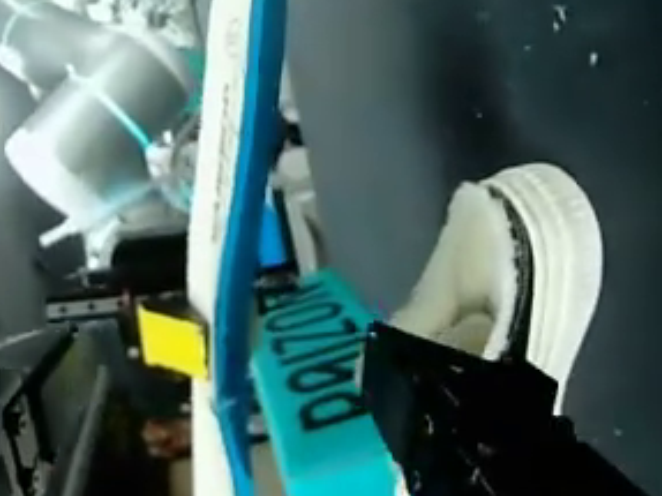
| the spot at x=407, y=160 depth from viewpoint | 15.5 in |
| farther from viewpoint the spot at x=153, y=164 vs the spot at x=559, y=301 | the spot at x=153, y=164 |
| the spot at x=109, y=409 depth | 172.6 in |
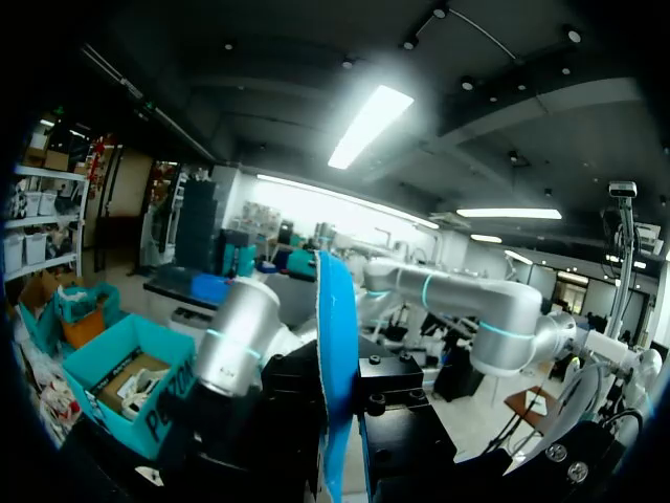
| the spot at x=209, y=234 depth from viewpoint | 58.3 in |
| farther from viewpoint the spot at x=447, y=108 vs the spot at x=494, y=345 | the spot at x=447, y=108 |
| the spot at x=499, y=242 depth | 201.5 in |
